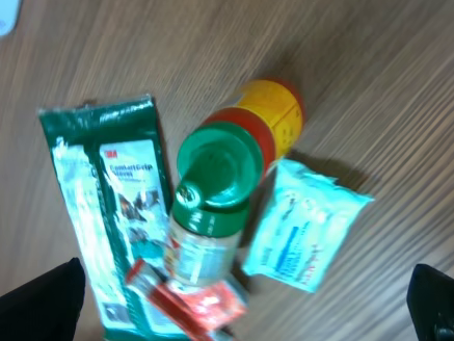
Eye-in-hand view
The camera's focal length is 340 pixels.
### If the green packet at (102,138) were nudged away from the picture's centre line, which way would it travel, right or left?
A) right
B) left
B

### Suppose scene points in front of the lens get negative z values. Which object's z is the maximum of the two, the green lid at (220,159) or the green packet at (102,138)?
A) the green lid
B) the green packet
A

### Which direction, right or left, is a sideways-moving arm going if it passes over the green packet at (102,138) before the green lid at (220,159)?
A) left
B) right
B

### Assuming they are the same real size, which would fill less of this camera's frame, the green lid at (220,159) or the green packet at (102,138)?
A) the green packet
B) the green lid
A

